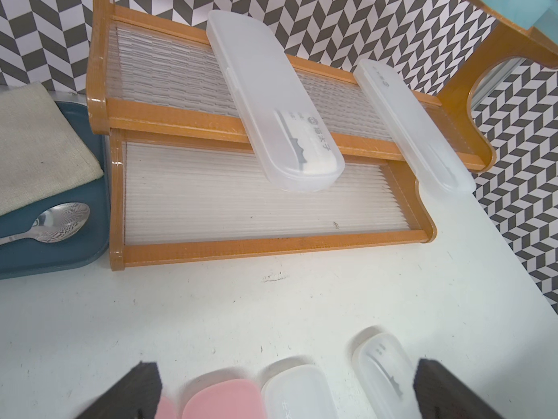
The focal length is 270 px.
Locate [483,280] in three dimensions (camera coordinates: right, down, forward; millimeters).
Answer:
(386, 125, 519)

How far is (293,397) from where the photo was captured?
0.932 feet

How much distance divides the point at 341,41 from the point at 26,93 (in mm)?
465

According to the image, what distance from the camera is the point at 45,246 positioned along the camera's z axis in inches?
10.39

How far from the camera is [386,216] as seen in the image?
49.1cm

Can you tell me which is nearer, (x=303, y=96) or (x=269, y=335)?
(x=303, y=96)

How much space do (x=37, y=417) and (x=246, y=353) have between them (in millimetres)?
178

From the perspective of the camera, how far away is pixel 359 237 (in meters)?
0.42

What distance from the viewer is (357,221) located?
0.45 m

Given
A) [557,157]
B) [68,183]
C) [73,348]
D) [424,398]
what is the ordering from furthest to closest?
1. [557,157]
2. [68,183]
3. [73,348]
4. [424,398]

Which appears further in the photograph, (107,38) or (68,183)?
(68,183)

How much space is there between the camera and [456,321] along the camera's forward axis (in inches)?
17.21

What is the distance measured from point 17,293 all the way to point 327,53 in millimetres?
528

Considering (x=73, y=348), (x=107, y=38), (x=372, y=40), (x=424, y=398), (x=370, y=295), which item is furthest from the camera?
(x=372, y=40)

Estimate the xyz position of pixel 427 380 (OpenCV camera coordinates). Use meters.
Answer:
(0.043, 0.047, 0.080)

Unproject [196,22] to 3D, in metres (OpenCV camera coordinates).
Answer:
(-0.114, -0.243, 0.376)

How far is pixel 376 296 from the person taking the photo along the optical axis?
400 millimetres

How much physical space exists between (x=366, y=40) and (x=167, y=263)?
1.589 feet

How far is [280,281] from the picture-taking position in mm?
352

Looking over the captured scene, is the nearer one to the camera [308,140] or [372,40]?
[308,140]

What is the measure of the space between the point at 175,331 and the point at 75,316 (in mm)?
93

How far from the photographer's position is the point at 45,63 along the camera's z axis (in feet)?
1.16

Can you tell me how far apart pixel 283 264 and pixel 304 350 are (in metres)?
0.10
